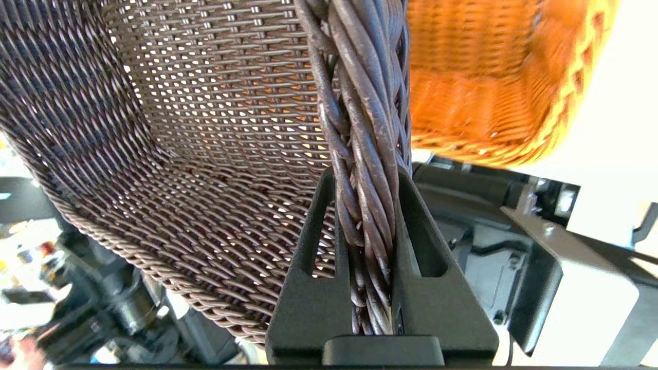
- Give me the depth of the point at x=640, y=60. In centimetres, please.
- 24.1 cm
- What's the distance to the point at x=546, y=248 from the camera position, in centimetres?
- 30.1 cm
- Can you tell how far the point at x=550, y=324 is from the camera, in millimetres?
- 309 mm
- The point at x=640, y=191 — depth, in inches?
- 10.2 in
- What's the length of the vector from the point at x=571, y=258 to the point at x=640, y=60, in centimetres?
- 16.2 cm
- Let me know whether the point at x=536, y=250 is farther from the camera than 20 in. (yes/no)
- no
